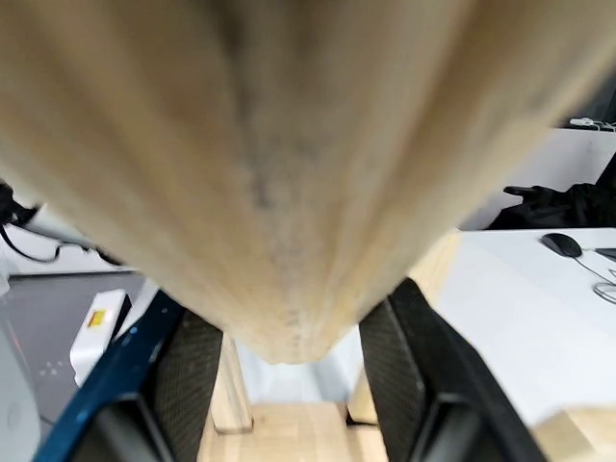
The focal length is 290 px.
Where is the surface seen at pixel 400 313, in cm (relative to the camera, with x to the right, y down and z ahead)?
(2.2, 1.5, 6.5)

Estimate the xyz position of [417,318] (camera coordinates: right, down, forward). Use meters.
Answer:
(0.025, 0.015, 0.065)

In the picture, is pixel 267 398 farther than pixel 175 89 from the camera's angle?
Yes

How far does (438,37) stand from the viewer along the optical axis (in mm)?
35

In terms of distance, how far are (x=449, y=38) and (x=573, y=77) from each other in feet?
0.068

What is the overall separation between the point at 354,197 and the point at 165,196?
0.031m

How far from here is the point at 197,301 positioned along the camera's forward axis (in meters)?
0.065

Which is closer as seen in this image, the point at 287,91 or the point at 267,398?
the point at 287,91

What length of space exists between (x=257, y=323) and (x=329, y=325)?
0.059 feet

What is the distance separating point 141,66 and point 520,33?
4.7 centimetres

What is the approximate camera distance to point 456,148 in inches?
1.76

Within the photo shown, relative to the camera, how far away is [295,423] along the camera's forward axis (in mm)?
304

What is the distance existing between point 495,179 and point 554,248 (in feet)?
2.868

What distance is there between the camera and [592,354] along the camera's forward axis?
425 millimetres

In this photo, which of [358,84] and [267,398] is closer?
[358,84]

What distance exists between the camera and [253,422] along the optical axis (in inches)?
11.97

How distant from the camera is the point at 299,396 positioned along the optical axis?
13.99 inches

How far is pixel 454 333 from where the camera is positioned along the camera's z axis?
2.45 inches

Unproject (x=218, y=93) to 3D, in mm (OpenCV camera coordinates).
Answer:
(-11, -20, 38)

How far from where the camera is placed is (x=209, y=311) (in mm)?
68
